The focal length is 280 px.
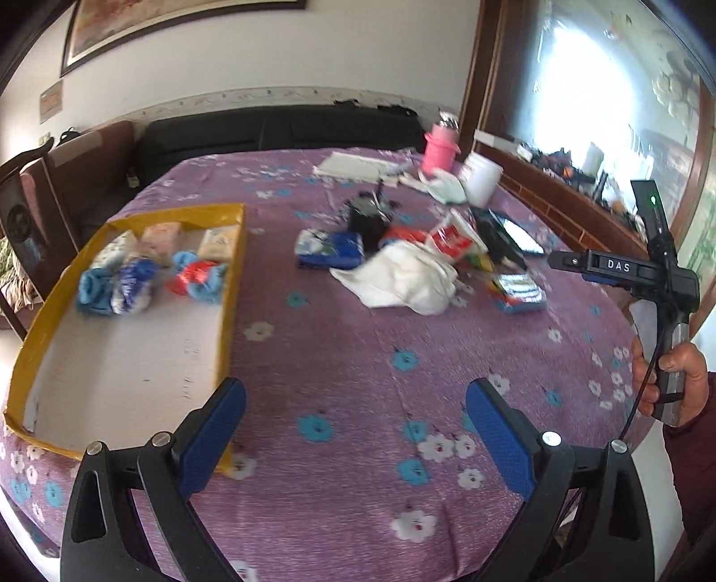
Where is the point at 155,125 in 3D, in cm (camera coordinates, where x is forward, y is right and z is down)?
(107.3, -122.0, -106.4)

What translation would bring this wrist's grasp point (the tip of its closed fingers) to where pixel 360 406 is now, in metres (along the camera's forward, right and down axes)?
(0.059, 0.003, 0.041)

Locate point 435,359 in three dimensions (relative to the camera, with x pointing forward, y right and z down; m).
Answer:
(0.230, 0.069, 0.051)

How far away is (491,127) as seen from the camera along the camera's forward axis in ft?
4.13

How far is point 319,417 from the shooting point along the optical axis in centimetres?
17.9

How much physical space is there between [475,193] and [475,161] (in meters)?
0.07

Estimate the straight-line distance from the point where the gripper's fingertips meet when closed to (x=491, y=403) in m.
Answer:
0.07

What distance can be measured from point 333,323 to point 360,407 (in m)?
0.09

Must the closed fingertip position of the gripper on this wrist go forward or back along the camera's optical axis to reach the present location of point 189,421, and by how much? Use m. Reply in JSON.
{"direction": "back", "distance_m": 0.058}

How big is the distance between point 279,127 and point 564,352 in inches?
63.47

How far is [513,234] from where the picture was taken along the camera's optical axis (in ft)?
1.50

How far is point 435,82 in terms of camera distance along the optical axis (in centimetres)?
143.5

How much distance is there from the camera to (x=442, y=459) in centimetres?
16.2

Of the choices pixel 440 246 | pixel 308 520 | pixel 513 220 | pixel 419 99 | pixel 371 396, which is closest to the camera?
pixel 308 520

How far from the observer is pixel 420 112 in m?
1.57

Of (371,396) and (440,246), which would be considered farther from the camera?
(440,246)

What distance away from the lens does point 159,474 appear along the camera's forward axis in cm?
4.7

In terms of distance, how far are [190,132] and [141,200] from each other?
47.57 inches

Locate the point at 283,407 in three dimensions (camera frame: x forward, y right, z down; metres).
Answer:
(0.180, -0.051, 0.075)

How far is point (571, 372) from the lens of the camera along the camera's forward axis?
23.1cm

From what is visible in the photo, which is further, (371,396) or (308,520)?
(371,396)

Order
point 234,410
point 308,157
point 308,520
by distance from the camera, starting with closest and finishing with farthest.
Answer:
1. point 234,410
2. point 308,520
3. point 308,157

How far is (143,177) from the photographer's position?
113.9cm

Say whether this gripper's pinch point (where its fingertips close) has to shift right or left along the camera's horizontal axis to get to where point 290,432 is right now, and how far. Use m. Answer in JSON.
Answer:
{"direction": "left", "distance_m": 0.044}

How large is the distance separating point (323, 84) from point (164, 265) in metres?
1.71

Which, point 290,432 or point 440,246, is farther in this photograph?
point 440,246

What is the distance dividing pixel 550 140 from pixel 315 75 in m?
1.45
